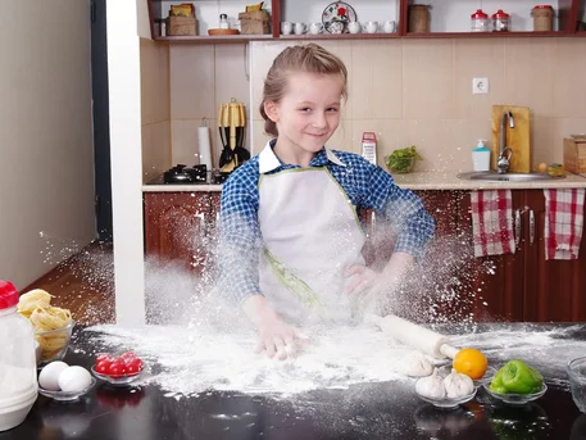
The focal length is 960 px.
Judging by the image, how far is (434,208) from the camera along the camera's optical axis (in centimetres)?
423

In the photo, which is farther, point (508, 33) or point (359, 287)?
point (508, 33)

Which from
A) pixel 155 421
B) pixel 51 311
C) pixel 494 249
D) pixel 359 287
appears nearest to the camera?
pixel 155 421

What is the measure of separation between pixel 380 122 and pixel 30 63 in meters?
2.48

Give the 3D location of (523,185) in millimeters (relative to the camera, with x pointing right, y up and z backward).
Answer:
(1015, 152, -4212)

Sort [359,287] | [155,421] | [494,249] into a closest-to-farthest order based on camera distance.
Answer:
[155,421], [359,287], [494,249]

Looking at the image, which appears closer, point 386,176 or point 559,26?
point 386,176

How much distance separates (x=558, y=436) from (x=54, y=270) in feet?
18.2

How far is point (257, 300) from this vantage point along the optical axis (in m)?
1.95

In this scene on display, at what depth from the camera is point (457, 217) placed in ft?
13.9

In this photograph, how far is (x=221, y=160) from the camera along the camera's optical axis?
188 inches

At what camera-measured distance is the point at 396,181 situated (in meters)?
4.34

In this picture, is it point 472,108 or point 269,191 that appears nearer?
point 269,191

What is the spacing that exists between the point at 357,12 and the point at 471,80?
0.65 meters

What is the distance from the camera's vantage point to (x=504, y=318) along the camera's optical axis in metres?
4.31

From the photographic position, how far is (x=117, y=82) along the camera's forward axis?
432 cm

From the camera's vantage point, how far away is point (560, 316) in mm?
4337

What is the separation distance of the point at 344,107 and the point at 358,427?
3386 millimetres

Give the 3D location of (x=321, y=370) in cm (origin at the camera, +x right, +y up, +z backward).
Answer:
(5, -27, -172)

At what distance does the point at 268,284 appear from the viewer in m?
2.31

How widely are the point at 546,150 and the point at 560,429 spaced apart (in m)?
3.49

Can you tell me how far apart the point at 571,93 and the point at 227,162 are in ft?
5.68

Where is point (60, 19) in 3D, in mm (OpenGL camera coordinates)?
(-1618, 1394, -6675)
